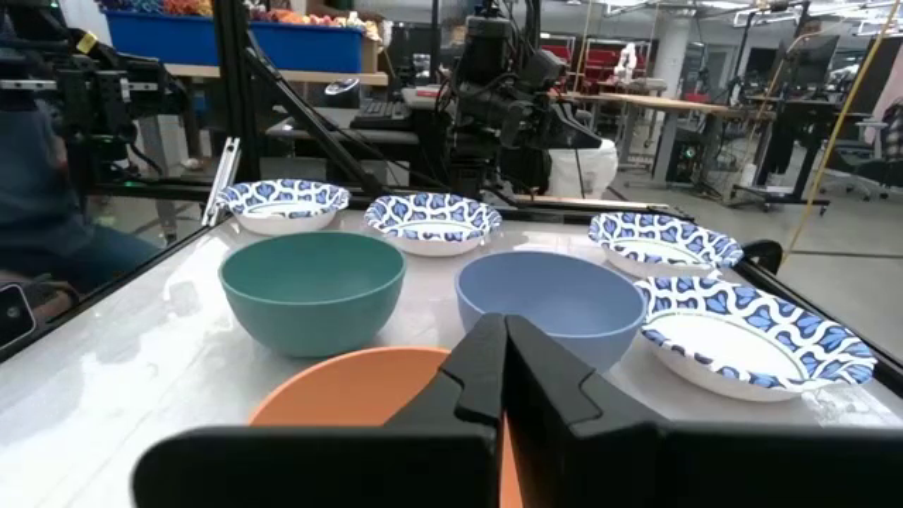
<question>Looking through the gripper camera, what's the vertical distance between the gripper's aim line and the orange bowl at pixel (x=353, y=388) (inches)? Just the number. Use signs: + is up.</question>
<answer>-4.2</answer>
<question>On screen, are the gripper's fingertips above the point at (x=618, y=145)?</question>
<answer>no</answer>
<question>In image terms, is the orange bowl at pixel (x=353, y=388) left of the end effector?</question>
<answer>yes</answer>
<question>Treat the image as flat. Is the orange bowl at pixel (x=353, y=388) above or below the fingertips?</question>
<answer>below</answer>
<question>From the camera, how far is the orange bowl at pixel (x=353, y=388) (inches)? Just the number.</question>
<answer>10.2</answer>
